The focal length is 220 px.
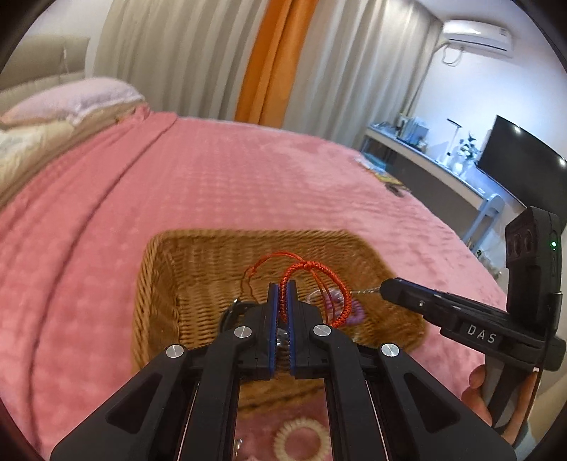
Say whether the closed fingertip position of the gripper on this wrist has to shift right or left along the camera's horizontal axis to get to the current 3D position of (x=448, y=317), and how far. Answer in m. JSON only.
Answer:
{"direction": "right", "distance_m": 0.100}

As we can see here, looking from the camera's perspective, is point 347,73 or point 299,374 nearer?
point 299,374

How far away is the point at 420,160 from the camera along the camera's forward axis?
1.336 metres

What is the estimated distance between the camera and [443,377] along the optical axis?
0.640 ft

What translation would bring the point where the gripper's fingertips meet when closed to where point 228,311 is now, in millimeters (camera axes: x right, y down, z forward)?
(-50, 36, 57)

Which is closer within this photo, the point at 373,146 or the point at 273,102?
the point at 273,102

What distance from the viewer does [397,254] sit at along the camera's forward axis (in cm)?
41.3

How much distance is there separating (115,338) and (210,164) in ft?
1.584

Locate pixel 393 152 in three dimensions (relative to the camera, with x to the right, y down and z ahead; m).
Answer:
(1.176, -0.887, 2.013)

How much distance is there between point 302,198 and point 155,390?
1.567 feet

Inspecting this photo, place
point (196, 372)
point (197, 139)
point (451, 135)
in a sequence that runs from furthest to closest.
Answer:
1. point (451, 135)
2. point (197, 139)
3. point (196, 372)

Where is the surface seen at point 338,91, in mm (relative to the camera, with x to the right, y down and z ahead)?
(501, -1313, 1644)

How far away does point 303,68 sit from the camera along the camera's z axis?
4.819 ft

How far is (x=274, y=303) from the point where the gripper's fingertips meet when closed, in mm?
29

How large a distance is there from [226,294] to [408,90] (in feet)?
8.623

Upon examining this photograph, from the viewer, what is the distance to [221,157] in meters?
0.593

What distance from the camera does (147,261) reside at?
0.580 ft

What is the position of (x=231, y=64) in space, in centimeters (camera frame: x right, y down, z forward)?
(-40.4, -133.8, 128.6)

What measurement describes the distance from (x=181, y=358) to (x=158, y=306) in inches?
5.16

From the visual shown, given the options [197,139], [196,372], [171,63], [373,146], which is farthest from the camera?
[373,146]

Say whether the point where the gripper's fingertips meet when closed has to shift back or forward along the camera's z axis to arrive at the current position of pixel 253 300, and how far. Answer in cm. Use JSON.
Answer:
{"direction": "forward", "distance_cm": 11.3}

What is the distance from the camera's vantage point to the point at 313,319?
89 millimetres

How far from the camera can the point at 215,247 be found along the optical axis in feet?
0.787

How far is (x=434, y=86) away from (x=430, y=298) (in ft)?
8.448

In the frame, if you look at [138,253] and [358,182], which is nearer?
[138,253]

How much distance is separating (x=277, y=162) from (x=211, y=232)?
493 millimetres

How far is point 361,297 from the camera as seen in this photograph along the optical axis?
27.8cm
